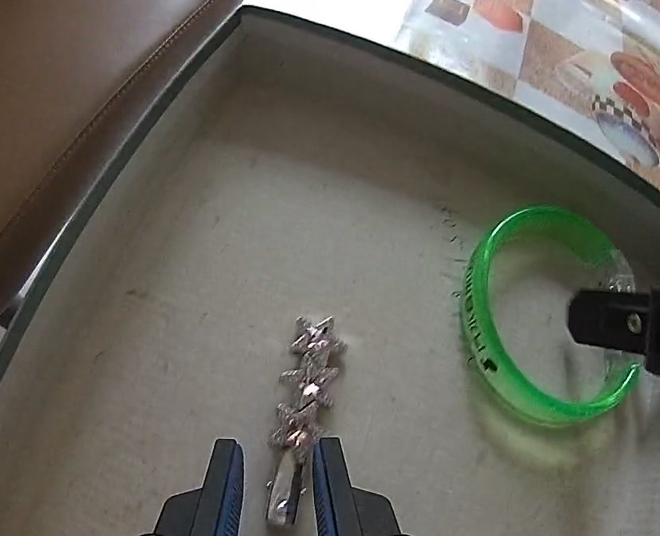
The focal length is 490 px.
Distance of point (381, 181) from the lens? 17.7 cm
